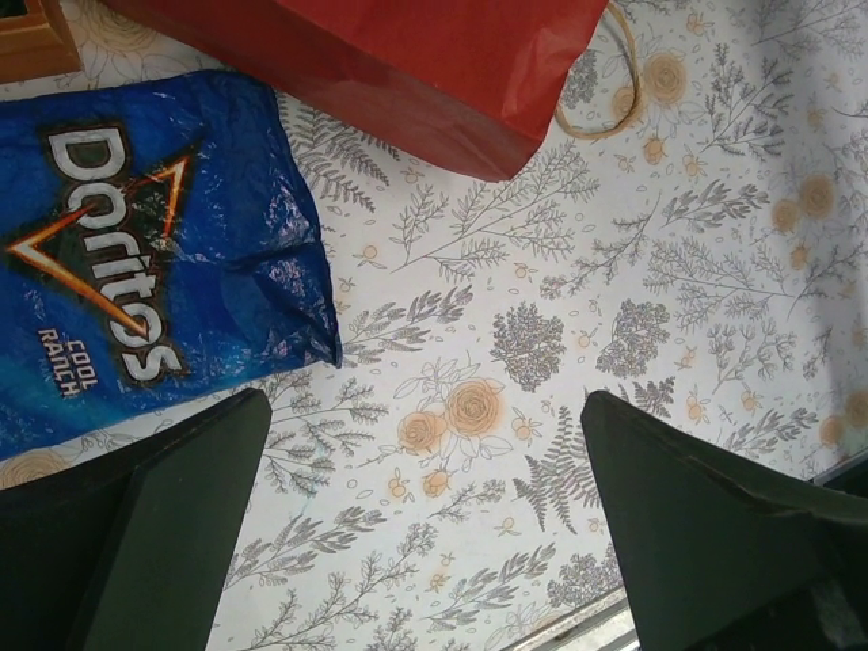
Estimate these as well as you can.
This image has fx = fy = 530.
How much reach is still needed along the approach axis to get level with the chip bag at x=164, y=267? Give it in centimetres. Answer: 12.4
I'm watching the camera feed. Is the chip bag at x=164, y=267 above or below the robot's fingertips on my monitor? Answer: above
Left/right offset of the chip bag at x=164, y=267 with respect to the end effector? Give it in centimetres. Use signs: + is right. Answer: -14.0
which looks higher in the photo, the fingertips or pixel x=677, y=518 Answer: the fingertips
